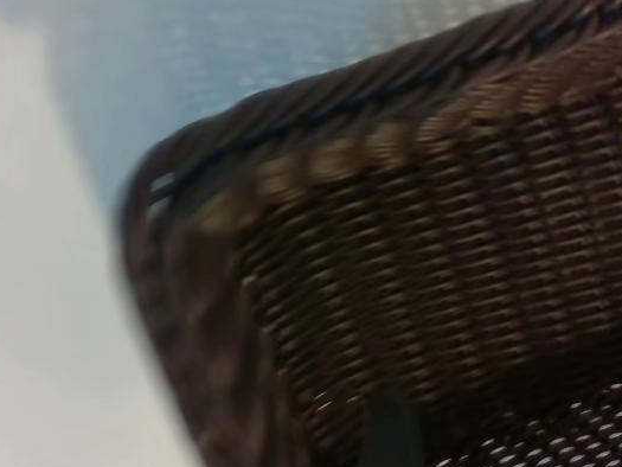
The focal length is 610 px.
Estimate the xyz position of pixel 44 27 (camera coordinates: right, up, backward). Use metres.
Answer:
(-0.081, 0.062, -0.184)

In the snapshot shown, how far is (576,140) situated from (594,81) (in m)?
0.022

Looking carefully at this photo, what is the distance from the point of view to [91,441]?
21.8cm

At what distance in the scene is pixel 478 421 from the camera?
0.247 metres

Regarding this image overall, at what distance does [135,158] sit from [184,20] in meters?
0.047

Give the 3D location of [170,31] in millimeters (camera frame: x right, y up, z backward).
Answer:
(-45, 64, -194)

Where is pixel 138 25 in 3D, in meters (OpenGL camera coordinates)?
(-0.054, 0.065, -0.191)

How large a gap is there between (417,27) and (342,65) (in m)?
0.030

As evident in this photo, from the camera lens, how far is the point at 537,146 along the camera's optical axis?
9.18 inches

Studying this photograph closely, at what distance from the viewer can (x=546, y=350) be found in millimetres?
249

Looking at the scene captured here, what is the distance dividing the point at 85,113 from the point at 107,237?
41 mm

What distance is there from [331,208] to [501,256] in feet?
0.234

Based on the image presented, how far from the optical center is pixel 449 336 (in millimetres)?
238

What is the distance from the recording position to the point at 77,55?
0.188 meters

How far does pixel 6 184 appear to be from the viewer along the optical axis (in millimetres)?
190

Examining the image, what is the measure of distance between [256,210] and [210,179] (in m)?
0.019

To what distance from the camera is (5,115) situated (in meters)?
0.186

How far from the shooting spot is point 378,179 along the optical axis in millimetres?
219
